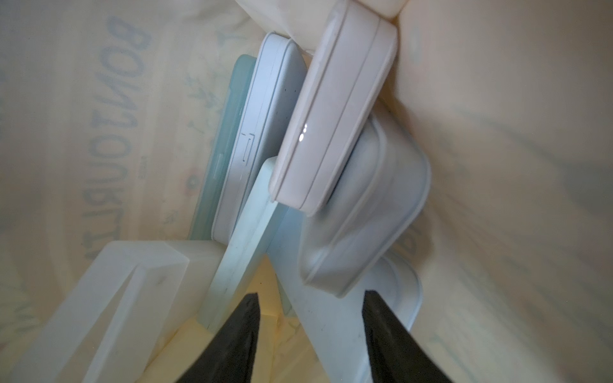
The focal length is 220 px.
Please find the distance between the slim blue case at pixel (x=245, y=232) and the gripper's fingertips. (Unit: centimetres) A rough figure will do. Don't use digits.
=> Ten centimetres
